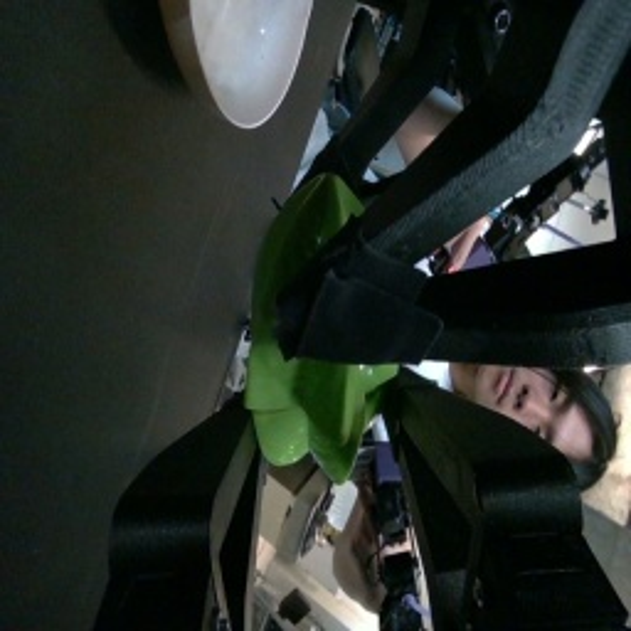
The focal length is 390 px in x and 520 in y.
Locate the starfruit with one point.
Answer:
[309,385]

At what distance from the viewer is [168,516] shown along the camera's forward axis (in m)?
0.07

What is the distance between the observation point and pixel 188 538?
0.228ft

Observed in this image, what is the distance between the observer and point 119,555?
0.07m

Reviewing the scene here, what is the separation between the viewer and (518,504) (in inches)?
2.80

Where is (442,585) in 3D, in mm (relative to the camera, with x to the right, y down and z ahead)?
(32, 52, 99)

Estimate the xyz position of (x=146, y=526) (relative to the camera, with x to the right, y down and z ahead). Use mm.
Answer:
(-31, 28, 70)

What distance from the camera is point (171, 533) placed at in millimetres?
70

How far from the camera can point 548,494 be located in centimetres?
7.1

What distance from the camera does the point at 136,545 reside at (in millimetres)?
69

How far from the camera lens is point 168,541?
0.228 ft
